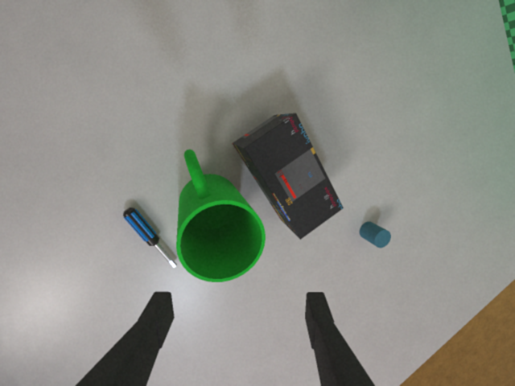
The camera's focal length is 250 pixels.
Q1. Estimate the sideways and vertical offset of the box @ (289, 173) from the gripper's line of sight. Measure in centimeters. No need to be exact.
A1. 4 cm right and 3 cm up.

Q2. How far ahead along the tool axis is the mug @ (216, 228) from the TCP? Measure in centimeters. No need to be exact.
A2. Approximately 18 cm.

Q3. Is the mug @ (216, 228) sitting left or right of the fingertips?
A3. Left.

